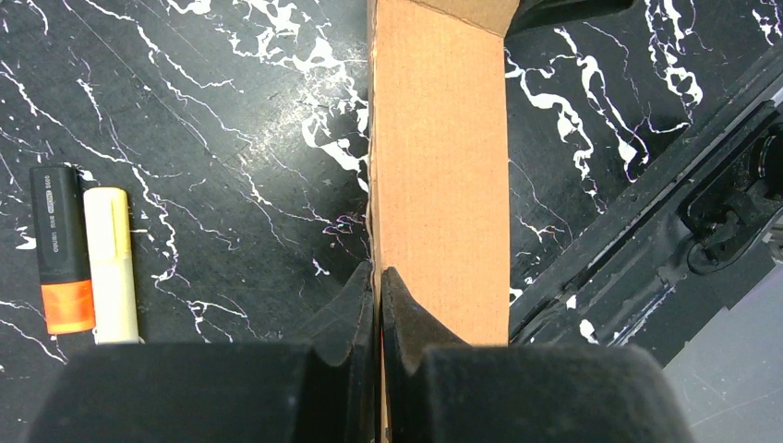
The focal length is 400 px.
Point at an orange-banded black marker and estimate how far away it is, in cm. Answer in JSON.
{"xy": [58, 214], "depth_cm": 24.5}
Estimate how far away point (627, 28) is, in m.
0.318
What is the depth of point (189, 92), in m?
0.263
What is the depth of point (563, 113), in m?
0.316
